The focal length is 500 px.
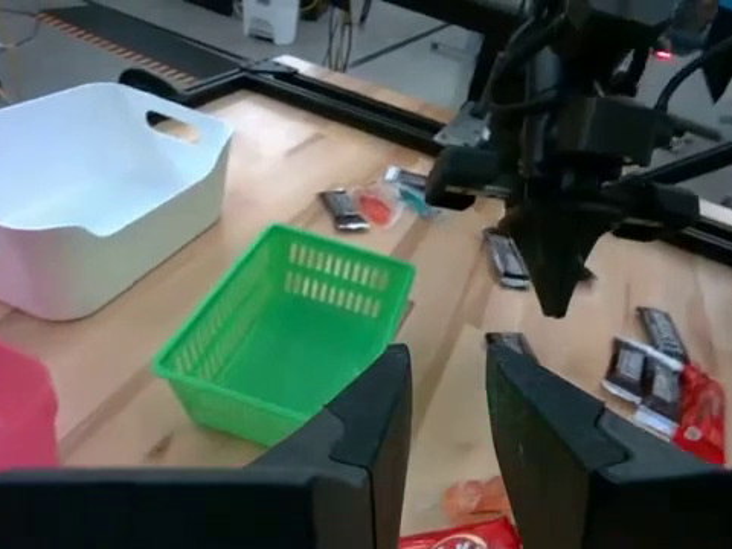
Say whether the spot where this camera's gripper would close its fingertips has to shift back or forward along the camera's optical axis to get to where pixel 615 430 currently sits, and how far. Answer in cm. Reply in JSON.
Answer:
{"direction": "back", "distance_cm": 4.4}

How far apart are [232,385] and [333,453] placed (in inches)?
10.84

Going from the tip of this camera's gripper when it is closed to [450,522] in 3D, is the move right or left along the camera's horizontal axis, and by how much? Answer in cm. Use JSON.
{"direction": "right", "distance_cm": 2.8}

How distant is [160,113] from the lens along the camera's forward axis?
1.539 feet

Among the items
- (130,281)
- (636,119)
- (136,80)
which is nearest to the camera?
(636,119)

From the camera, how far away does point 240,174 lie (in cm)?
52.2

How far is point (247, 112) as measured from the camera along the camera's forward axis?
644 millimetres

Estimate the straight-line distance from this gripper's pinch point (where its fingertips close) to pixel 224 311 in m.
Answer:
0.236

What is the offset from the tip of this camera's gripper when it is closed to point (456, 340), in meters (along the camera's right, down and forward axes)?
(0.053, 0.032, 0.277)

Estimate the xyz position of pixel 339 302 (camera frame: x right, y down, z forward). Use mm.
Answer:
(-20, 22, 382)

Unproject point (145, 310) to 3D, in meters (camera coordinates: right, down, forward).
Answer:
(-0.155, 0.025, 0.360)

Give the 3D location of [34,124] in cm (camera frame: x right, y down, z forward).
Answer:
(-25.5, -11.6, 40.0)

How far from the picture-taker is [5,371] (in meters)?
0.249

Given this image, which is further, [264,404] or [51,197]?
[51,197]

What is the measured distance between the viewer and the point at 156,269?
393 mm

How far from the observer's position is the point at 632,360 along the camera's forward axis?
0.387 meters

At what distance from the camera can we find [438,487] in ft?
0.944

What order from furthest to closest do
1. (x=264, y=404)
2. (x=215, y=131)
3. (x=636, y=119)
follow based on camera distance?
(x=215, y=131) > (x=636, y=119) > (x=264, y=404)

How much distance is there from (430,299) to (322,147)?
0.912 feet

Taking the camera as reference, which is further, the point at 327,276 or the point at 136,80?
the point at 136,80

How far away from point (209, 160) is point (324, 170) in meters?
0.152

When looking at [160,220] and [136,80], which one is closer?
[160,220]

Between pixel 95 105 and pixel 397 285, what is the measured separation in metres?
0.307

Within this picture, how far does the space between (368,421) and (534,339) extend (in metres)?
0.359

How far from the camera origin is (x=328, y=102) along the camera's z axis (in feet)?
2.210

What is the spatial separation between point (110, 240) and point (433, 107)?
0.565 m

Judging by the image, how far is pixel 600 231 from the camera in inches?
12.66
